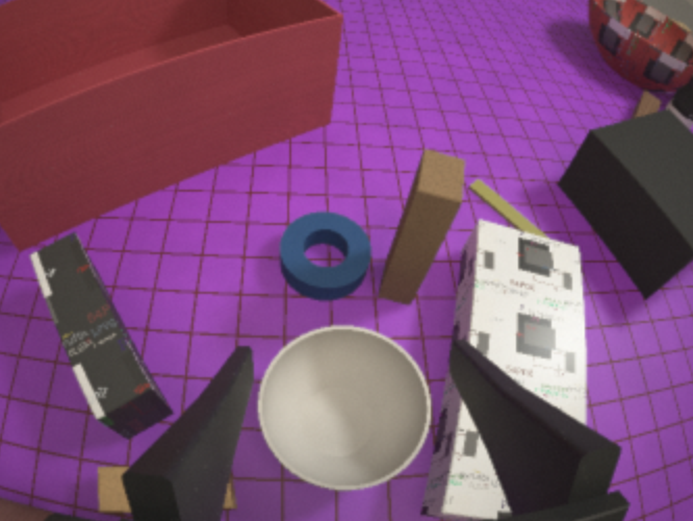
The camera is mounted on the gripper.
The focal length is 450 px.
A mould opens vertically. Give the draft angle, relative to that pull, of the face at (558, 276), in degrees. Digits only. 90
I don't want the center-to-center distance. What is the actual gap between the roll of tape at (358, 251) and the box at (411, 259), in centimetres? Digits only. 1.2
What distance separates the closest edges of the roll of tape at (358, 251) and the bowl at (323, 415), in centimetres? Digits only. 4.4
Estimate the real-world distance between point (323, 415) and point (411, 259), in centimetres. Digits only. 10.9
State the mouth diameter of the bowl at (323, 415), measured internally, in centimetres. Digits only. 8.7
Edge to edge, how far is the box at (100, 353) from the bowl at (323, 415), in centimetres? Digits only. 5.4
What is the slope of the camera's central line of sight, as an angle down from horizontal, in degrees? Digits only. 56
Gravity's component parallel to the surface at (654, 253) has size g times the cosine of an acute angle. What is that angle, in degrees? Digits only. 0
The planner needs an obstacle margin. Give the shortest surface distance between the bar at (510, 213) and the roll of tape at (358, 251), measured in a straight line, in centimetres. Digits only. 12.2
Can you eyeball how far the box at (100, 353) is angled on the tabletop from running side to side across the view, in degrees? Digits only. 51
